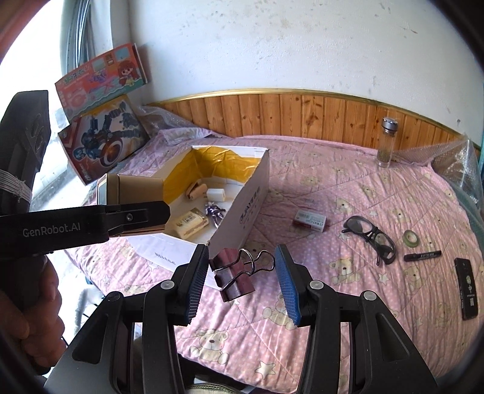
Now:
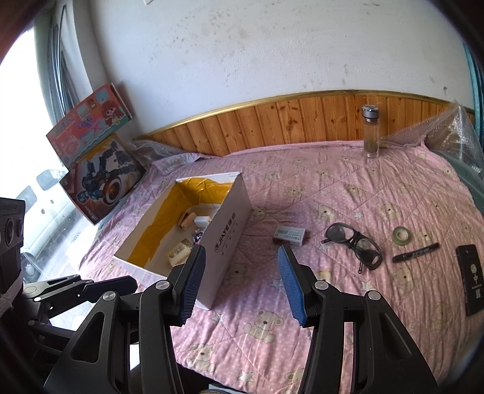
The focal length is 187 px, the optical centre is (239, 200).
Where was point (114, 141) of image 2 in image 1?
[123, 102]
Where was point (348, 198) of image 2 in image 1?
[364, 197]
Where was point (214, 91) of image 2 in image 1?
[242, 71]
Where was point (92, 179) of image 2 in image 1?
[93, 137]
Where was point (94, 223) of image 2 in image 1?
[86, 183]
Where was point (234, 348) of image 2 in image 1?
[251, 336]
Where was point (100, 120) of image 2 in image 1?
[114, 78]
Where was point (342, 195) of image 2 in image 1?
[358, 192]
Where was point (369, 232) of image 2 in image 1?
[383, 230]
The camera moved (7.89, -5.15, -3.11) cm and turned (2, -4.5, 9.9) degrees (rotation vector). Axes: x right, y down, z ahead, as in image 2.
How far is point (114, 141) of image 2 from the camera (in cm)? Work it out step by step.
Match in image 1: (123, 102)
Lens distortion: too large to triangulate
Estimated depth ≈ 86.3 cm
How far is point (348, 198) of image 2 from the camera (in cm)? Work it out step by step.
Match in image 1: (364, 197)
Lens distortion: too large to triangulate
Estimated depth ≈ 43.1 cm
